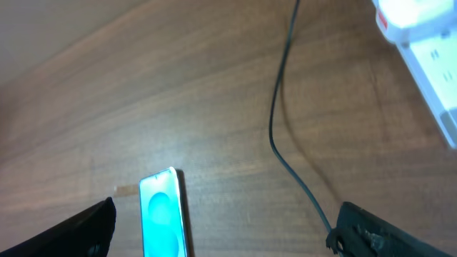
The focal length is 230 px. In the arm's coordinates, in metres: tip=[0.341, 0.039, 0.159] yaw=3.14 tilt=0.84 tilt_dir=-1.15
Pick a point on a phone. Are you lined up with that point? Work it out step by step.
Phone: pixel (166, 243)
Spot straight below the gripper: (294, 208)
Offset right in the image ~ -0.158 m
Offset up in the image ~ -0.043 m
Image right, in the arm's axes = (cos(yaw), sin(yaw)) = (cos(3.14), sin(3.14)) = (-1.000, 0.002)
Image up, in the arm's axes = (-sin(yaw), cos(yaw)) = (-0.002, -1.000)
Move = offset right * image right + offset up * image up = -0.158 * (-1.000, 0.002) + (-0.043) * (-0.002, -1.000) = (0.158, 0.043) m
New position = tip + move = (0.341, 0.039) + (0.158, 0.043) = (0.499, 0.082) m
Distance to move = sqrt(0.158**2 + 0.043**2) = 0.164 m
Lined up (within 0.02 m)? 0.164 >= 0.02, so no
